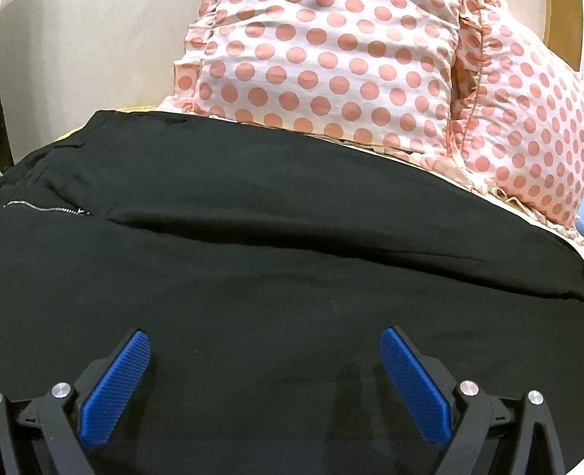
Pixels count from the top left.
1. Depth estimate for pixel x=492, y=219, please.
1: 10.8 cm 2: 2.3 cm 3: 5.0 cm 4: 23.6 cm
4
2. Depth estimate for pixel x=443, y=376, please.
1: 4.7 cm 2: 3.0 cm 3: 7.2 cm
3
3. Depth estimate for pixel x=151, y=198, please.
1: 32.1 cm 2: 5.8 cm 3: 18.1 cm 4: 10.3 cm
3
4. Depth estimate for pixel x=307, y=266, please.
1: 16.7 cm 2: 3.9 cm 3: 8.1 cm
1
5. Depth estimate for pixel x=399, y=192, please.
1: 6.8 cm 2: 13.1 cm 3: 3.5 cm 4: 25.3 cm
4
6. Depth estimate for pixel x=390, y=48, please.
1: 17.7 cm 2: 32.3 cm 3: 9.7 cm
2
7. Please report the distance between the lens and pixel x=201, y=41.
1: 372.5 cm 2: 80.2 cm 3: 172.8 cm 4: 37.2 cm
4
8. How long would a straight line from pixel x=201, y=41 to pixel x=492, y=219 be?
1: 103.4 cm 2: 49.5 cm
2
